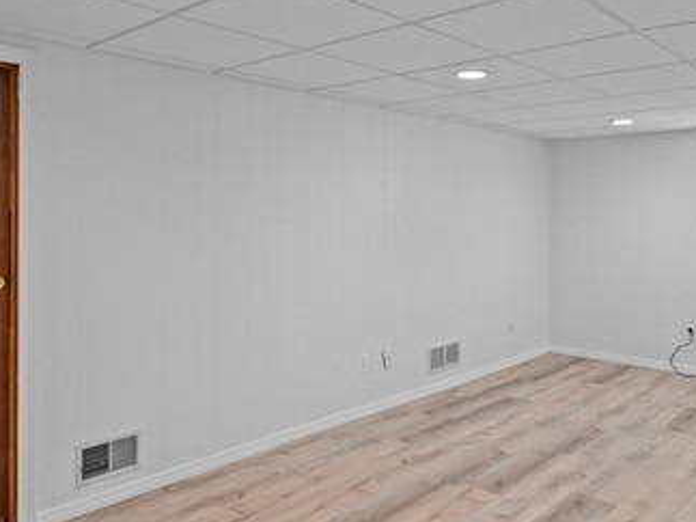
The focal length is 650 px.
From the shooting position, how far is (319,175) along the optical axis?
4377 mm

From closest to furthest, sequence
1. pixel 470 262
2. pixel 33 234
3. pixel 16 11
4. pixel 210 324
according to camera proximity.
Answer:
pixel 16 11, pixel 33 234, pixel 210 324, pixel 470 262

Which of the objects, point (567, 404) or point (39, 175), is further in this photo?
point (567, 404)

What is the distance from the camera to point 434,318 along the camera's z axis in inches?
210

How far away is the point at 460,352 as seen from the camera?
18.4 feet

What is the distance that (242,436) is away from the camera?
4024 mm

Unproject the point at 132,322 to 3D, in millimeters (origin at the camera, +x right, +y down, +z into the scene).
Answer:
(-1099, 310, 3513)

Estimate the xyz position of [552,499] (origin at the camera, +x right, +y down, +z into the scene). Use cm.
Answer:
(107, 123, 333)

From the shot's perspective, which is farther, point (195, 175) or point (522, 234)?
point (522, 234)

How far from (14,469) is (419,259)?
303cm

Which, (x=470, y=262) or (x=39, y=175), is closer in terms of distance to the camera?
(x=39, y=175)

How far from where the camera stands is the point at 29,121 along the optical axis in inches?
123

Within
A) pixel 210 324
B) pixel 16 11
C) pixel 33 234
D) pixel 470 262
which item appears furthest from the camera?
pixel 470 262

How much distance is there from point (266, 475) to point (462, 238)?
2.73m

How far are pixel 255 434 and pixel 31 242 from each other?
1725 mm

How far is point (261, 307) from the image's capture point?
4093 mm

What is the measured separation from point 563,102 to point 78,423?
3491mm

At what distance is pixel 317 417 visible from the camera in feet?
14.6

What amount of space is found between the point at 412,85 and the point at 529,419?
8.23ft

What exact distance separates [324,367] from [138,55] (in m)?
2.29

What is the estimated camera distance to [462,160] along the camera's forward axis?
18.1 ft

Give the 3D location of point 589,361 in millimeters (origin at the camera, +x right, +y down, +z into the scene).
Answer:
(2419, 994, 6292)

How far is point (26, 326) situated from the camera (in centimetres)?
318
